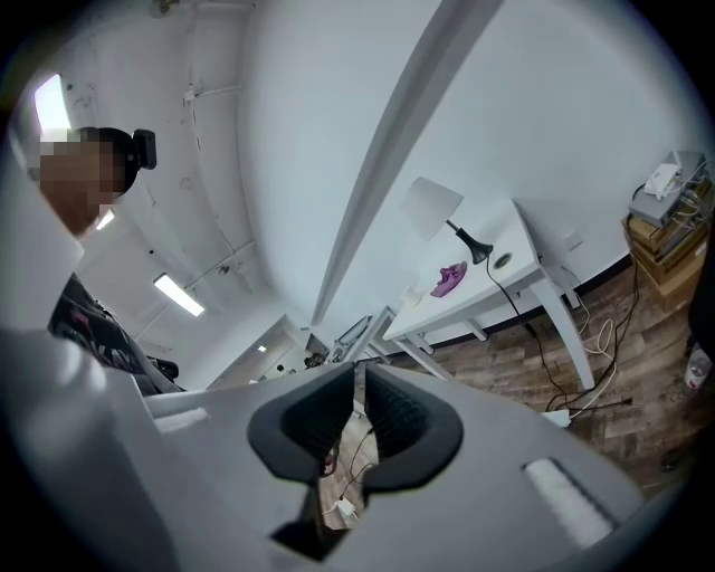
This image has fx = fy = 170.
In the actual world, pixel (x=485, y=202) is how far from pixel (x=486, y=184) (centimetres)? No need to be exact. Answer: 9 cm
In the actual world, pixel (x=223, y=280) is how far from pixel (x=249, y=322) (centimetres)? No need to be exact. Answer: 109 cm
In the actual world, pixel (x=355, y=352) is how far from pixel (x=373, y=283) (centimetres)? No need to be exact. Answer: 66 cm
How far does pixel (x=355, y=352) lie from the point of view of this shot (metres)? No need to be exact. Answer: 1.37 m
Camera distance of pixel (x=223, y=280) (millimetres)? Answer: 2696 mm
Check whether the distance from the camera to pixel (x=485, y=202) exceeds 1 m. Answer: No
